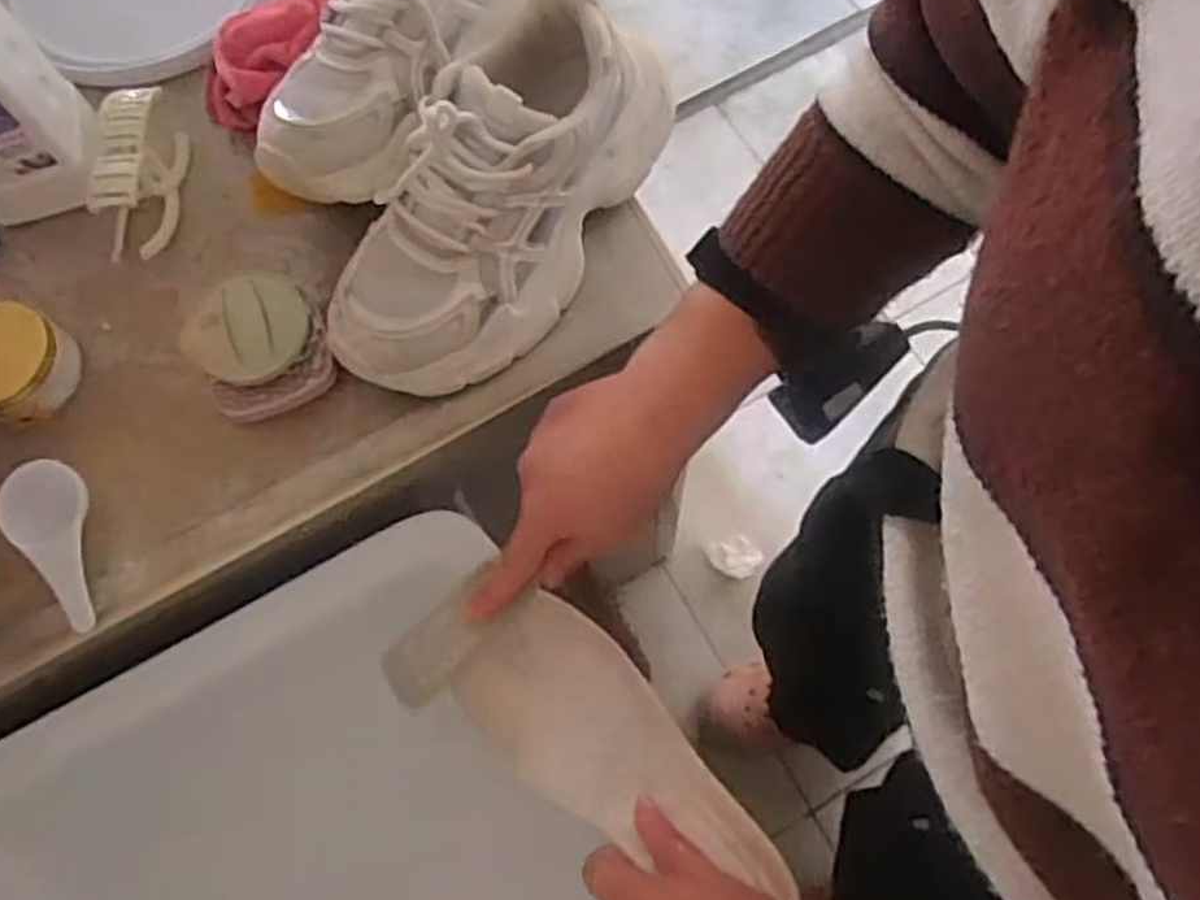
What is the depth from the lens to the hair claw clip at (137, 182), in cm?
64.0
